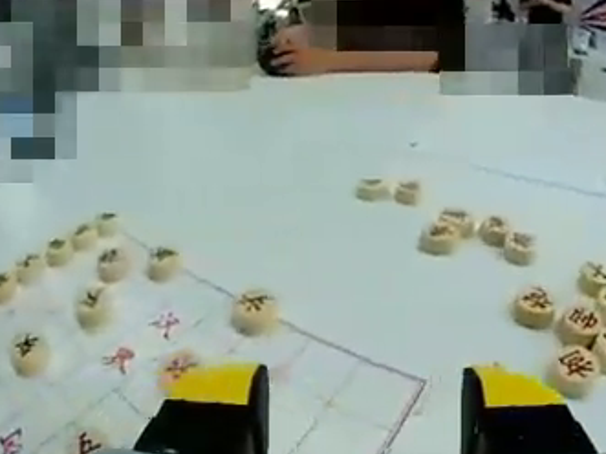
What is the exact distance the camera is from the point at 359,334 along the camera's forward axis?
0.199m

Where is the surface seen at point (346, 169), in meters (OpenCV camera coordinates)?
(0.045, -0.059, 0.390)

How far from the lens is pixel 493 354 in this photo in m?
0.172

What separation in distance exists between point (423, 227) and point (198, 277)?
0.168 metres

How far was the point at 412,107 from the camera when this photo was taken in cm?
60.5

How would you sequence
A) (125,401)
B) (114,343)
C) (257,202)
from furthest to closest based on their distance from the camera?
(257,202), (114,343), (125,401)

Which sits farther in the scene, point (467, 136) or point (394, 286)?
point (467, 136)

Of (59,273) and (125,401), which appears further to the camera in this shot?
(59,273)

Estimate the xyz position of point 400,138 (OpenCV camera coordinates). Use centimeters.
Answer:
(12.1, -11.2, 46.6)

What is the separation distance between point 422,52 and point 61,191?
3.002 ft

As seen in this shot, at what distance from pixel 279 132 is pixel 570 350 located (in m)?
0.442

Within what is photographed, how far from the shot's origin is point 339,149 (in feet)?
1.448

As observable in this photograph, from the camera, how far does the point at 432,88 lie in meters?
0.738

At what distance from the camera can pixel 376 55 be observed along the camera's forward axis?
91.2cm

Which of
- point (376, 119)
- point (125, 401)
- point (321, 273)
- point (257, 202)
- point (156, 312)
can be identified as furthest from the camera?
point (376, 119)

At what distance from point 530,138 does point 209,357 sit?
1.562 feet

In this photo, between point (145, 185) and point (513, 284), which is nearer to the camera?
point (513, 284)

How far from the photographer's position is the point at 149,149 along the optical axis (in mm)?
496

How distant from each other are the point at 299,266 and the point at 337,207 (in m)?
0.083

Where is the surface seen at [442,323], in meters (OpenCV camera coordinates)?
(0.074, 0.054, 0.197)

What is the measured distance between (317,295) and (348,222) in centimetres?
8.9

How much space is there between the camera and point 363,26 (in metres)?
0.901

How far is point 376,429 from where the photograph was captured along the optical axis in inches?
5.83
